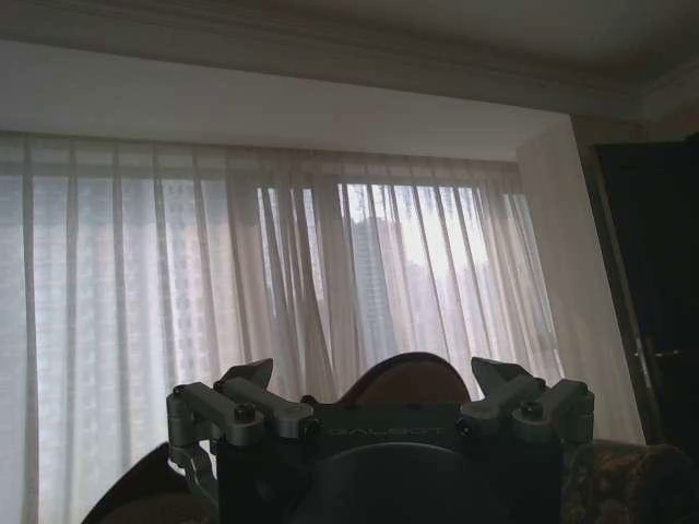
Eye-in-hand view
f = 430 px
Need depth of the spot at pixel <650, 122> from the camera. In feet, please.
8.9
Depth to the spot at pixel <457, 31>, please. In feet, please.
6.5
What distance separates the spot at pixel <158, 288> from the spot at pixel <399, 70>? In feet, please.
5.3
